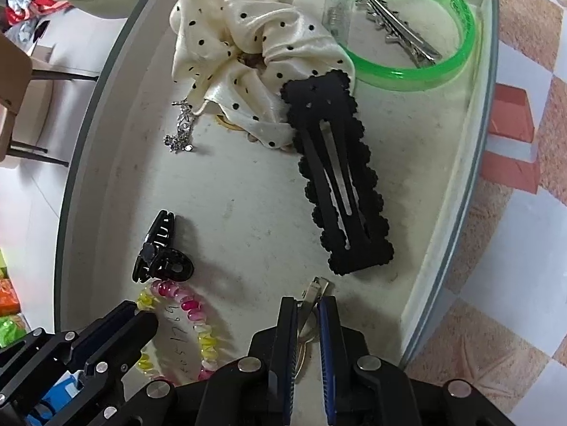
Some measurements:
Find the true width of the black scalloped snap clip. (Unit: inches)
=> 1.0 in.
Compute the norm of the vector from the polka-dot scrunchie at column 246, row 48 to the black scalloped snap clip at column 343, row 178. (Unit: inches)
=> 2.7 in.
